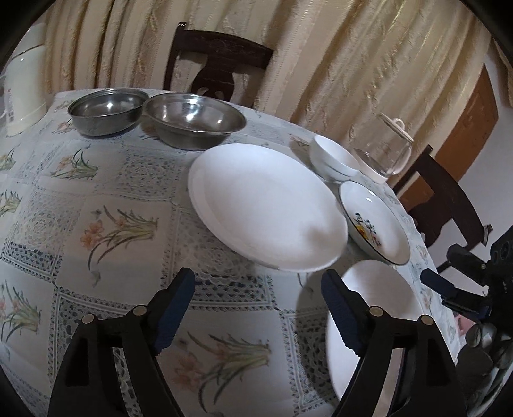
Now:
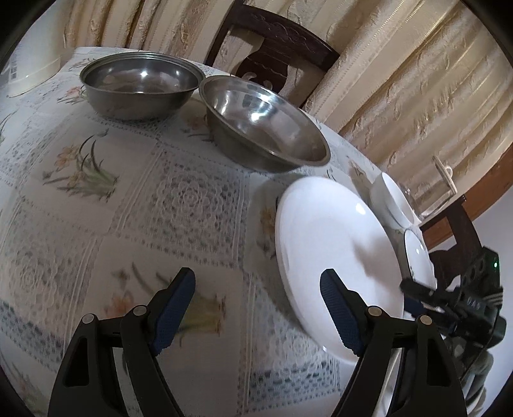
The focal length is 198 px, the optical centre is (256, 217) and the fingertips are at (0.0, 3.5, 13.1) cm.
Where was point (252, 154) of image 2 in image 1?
[181, 137]
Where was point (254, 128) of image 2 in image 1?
[191, 125]
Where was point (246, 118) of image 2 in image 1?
[184, 119]
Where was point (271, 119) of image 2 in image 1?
[202, 115]
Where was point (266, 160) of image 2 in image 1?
[192, 138]
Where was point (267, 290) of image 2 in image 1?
[190, 214]
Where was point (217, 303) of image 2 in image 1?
[152, 222]
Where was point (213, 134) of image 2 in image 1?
[158, 133]
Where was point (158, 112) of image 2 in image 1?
[121, 126]
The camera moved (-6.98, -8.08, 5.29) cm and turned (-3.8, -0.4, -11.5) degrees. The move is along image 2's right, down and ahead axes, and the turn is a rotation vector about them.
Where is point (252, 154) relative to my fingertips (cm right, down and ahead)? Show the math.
In image 1: (181, 137)
Lens distortion: too large to triangulate
Depth ≈ 16.4 cm
Right of the camera ≈ -0.4 cm
Down from the camera ≈ -5.4 cm
Offset = (right, down, depth) − fingertips = (-0.4, -5.4, 16.4) − (0.0, 3.5, 13.1) = (-0.4, -8.9, 3.3) cm
Would the fingertips close on that exact spot? no
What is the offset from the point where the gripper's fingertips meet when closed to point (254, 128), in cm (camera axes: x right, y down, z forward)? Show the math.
In image 1: (191, 125)
Lens distortion: too large to triangulate
Depth ≈ 23.1 cm
Right of the camera ≈ -0.3 cm
Down from the camera ≈ -11.2 cm
Offset = (right, down, depth) − fingertips = (-0.3, -11.2, 23.1) − (0.0, 3.5, 13.1) = (-0.3, -14.7, 10.0) cm
Would the fingertips close on that exact spot? no
